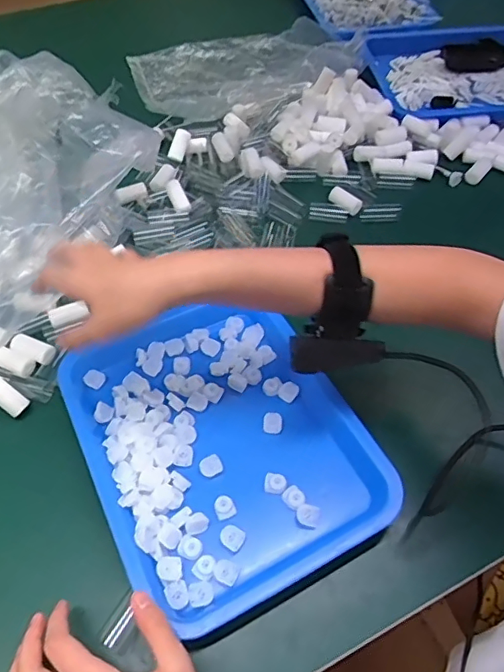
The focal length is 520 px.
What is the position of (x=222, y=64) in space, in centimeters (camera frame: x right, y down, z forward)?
(-5.1, -47.8, 92.4)

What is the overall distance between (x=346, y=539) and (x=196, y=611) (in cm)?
12.7

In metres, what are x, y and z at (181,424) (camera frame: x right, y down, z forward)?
(-0.065, 0.082, 0.482)

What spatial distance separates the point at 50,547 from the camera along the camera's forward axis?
46.7 centimetres

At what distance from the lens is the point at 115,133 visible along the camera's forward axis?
544mm

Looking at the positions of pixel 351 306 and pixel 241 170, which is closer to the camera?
pixel 351 306

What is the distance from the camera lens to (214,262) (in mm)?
359

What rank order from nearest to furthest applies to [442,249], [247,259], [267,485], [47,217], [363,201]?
[247,259] < [442,249] < [267,485] < [47,217] < [363,201]

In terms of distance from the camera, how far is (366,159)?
2.419 ft

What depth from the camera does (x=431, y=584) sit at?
41.1cm

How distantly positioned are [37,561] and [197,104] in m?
0.687

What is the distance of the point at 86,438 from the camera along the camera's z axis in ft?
1.505

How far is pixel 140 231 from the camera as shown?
61.9 centimetres

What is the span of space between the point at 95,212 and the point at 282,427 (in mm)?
318

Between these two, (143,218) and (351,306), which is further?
(143,218)

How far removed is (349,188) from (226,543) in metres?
0.490

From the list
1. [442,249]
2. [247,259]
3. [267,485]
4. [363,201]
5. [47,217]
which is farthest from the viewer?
[363,201]

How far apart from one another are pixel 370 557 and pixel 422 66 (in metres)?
0.852

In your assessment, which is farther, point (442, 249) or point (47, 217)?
point (47, 217)

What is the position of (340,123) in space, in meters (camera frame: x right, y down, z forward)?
(0.129, -0.310, 0.765)

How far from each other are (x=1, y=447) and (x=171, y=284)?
0.258 m

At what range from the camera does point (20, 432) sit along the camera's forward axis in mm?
493

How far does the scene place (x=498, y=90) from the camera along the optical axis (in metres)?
0.877
